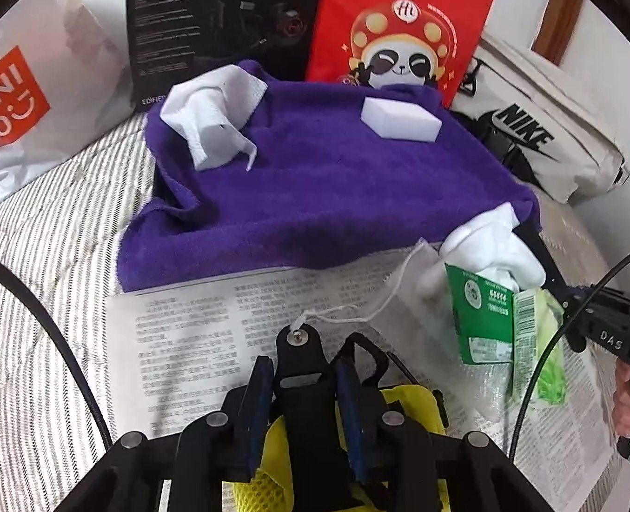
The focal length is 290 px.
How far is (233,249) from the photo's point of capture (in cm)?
13.9

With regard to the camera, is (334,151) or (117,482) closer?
(117,482)

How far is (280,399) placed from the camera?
0.103 metres

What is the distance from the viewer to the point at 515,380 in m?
0.130

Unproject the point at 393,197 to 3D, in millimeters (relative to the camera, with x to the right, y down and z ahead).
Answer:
(63, -48, 223)

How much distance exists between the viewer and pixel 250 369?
0.424ft

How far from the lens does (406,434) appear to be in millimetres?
65

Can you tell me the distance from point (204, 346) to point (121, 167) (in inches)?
7.67

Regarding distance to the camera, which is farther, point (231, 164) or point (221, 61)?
point (221, 61)

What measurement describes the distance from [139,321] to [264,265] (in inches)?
3.04

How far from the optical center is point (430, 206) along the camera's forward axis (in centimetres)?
17.6

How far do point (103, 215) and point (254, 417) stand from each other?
0.638 feet

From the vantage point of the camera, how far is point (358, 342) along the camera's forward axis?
140 millimetres

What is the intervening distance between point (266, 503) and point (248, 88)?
0.295 meters

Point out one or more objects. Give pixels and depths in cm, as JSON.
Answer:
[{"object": "purple towel", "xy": [331, 192], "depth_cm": 21.1}]

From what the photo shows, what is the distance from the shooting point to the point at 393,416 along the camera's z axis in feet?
0.241

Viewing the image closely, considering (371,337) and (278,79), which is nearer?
(371,337)

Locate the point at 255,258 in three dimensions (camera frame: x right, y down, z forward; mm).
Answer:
(-32, 1, 150)
